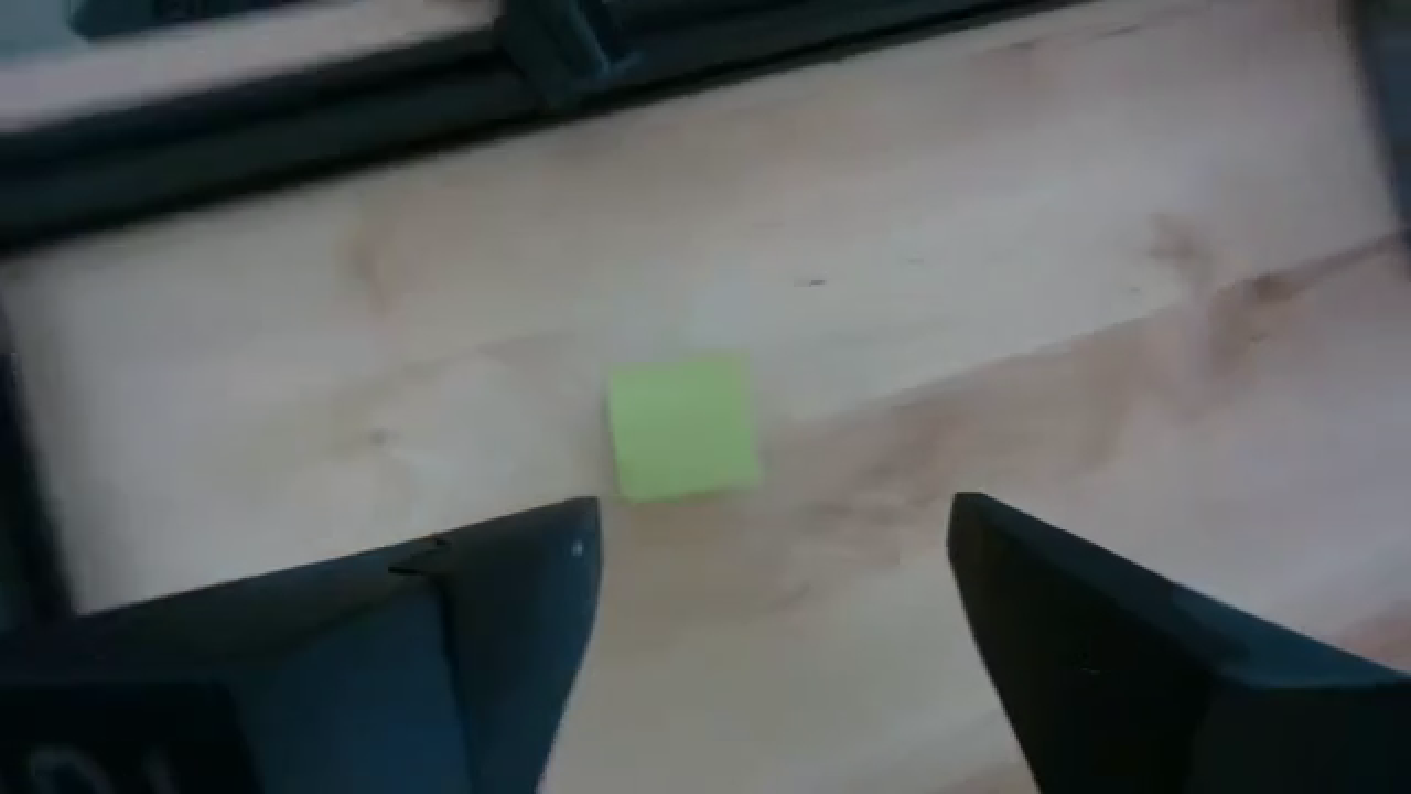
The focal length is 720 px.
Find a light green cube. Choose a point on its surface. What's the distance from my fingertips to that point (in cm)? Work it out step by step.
Where the fingertips would meet: at (778, 529), depth ≈ 11.0 cm
Light green cube: at (686, 431), depth ≈ 15.6 cm
Forward = object depth - fingertip depth = 15.6 - 11.0 = 4.6 cm
Right of the fingertips ≈ -1.6 cm
Down from the fingertips ≈ -1.3 cm
Total distance = √(forward² + right² + down²) = √(4.6² + (-1.6)² + (-1.3)²) = 5.0 cm
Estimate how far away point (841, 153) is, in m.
0.199
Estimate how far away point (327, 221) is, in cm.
17.8
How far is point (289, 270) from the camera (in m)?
0.176
